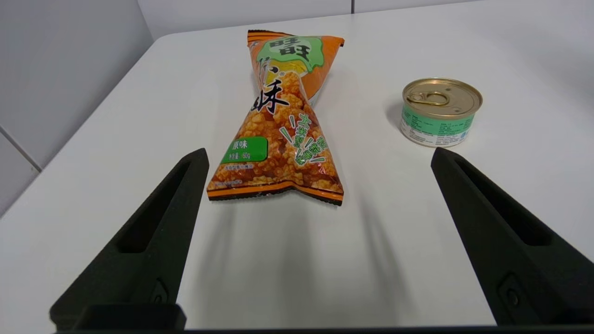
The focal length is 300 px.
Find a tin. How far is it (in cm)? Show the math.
Position in the image: (440, 112)
Endpoints: (402, 109), (474, 115)
Span in pixels = sqrt((474 - 402)**2 + (115 - 109)**2) = 72 px
Actual span ~ 5.8 cm
Distance from the camera = focal length * actual span / span in pixels = 300 * 5.8 / 72 = 24.2 cm
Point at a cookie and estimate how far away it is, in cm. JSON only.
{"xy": [283, 120], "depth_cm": 20.7}
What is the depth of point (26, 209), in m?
0.257
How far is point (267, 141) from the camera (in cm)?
20.8
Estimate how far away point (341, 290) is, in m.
0.182
